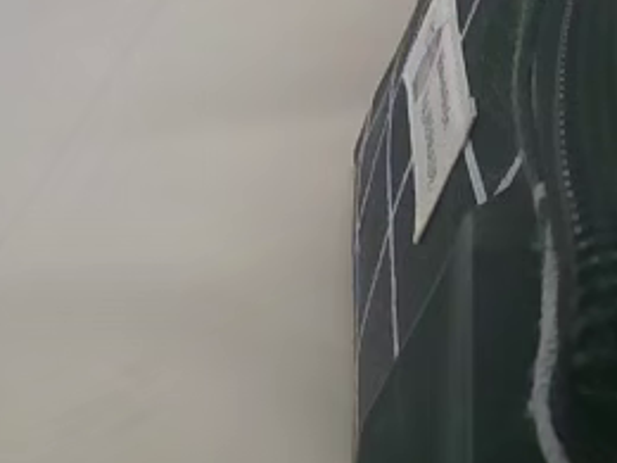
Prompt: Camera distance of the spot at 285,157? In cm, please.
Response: 30.1 cm

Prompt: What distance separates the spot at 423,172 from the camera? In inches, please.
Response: 6.3 in

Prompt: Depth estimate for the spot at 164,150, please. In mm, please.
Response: 347 mm

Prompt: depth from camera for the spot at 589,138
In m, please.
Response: 0.075 m

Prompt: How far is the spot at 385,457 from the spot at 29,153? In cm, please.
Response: 35.6 cm

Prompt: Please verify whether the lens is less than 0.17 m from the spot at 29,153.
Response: nope

